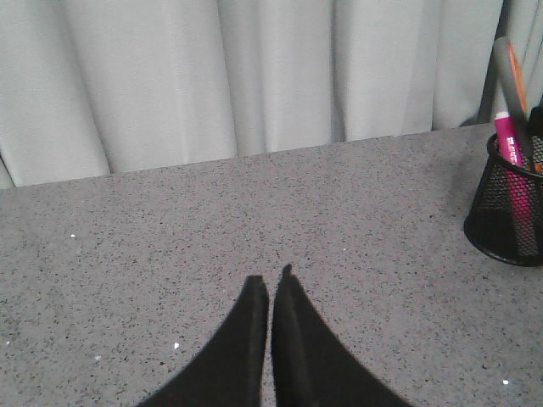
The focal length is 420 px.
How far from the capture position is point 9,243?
40.9cm

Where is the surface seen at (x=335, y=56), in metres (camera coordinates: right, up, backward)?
(0.081, 0.165, -0.532)

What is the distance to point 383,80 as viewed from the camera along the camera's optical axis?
0.532 meters

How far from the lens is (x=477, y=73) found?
0.605m

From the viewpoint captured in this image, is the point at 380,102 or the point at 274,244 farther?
the point at 380,102

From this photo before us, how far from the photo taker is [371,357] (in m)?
0.308

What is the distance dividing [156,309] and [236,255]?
0.086 metres

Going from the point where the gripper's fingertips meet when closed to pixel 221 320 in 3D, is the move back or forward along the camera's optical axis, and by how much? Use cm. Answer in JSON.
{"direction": "forward", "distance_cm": 21.8}

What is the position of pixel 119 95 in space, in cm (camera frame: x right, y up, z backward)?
(-17.7, 10.6, -48.8)

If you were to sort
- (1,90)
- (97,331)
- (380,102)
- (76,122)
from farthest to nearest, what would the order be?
(380,102) → (76,122) → (1,90) → (97,331)

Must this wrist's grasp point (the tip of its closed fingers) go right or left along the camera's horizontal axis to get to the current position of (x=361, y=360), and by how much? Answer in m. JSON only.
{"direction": "right", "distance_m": 0.065}

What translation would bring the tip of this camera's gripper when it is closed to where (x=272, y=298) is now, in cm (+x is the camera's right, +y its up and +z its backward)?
(0.1, -5.7, -22.3)

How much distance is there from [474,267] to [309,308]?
33.9 cm

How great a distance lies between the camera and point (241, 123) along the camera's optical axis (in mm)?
541

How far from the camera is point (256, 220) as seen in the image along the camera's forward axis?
1.430 feet

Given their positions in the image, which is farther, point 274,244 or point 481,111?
point 481,111

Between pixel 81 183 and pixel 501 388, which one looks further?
pixel 81 183

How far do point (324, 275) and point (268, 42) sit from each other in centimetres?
26.5

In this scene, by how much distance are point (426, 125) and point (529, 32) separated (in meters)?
0.175

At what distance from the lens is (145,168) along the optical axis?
0.537 m

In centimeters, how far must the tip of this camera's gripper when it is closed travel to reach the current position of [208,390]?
5.4

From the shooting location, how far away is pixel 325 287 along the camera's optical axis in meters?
0.361

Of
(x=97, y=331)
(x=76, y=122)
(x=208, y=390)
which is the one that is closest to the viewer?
(x=208, y=390)

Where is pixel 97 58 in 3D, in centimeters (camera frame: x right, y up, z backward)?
(-19.2, 14.1, -46.5)

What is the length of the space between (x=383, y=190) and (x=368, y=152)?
0.279 feet

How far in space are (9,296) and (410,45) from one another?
48.9 cm

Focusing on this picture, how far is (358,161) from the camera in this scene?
1.740 feet
